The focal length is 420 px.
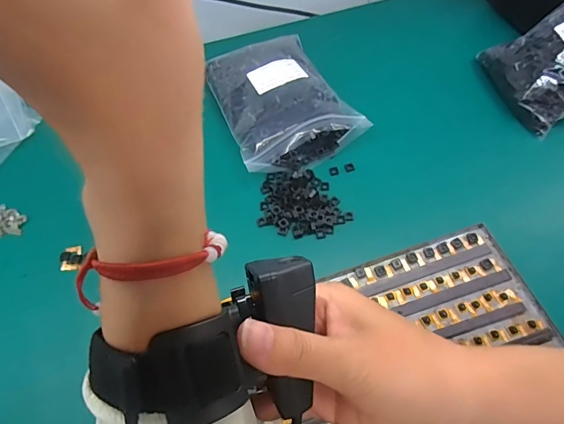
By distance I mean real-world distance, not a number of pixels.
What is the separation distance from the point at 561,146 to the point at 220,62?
396mm

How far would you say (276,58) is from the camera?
0.48 metres

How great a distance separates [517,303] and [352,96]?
38.2 centimetres

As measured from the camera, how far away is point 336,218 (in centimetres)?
40.6

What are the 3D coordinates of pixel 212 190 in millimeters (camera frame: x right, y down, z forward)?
(-75, -23, 446)

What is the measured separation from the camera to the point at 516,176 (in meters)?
0.49

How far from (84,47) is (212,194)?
12.76 inches

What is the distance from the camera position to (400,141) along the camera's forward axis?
0.59 metres

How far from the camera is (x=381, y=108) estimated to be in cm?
60.1

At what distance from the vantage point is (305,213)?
407 mm

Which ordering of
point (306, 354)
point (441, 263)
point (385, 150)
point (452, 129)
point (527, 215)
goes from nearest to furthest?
point (306, 354)
point (441, 263)
point (527, 215)
point (452, 129)
point (385, 150)

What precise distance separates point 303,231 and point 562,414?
0.25 metres

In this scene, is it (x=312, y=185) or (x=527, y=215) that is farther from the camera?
(x=527, y=215)

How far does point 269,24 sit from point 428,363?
53.3 cm

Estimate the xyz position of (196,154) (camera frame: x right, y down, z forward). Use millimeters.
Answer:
(-30, -20, 149)

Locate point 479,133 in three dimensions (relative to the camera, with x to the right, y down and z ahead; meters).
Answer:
(0.246, -0.098, 0.514)

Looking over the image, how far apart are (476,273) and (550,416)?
0.19 m

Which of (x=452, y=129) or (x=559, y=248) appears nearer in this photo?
(x=559, y=248)

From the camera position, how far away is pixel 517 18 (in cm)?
52.8

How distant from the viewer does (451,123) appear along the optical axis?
1.767ft

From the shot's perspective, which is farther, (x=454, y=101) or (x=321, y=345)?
(x=454, y=101)

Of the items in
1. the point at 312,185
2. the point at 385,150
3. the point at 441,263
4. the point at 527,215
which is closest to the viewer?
the point at 441,263

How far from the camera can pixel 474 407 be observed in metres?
0.19
